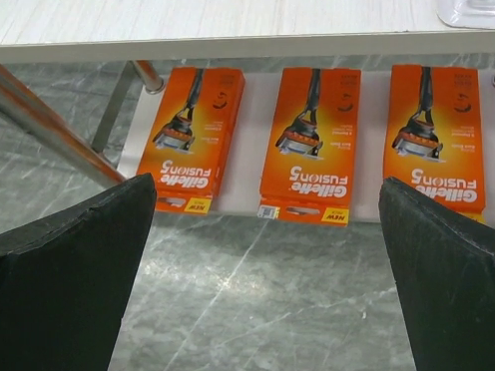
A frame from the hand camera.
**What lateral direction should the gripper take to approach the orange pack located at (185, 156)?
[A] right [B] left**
[B]

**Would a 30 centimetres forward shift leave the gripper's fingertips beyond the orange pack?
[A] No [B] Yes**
[B]

